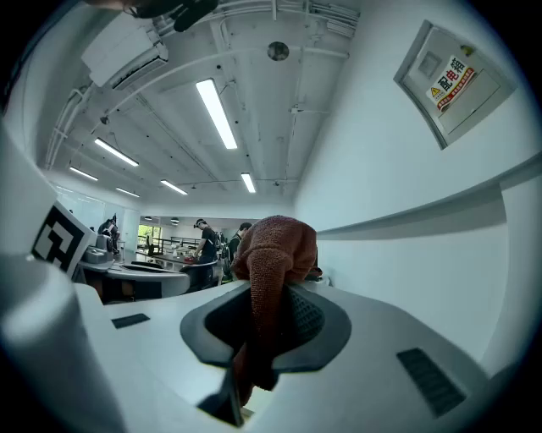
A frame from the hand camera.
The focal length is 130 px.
### depth of the cloth at <271, 254>
Tell me briefly.
Around 0.10 m.

### Depth to the point at <301, 118>, please. Tell me briefly.
The depth is 1.77 m.

### Say whether the point at <265, 168> is located less than 3 m from the camera that shot this. Return a boolean.
false

### What's the z-distance of the point at <249, 117> from the camera? Tell me briefly.
The depth is 1.99 m.

